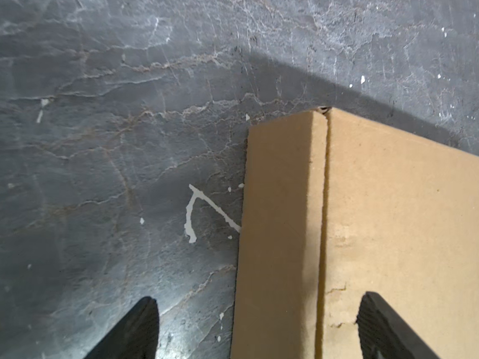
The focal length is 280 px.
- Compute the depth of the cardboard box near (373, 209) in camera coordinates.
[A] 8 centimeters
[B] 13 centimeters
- B
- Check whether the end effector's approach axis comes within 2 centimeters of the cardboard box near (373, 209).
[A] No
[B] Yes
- A
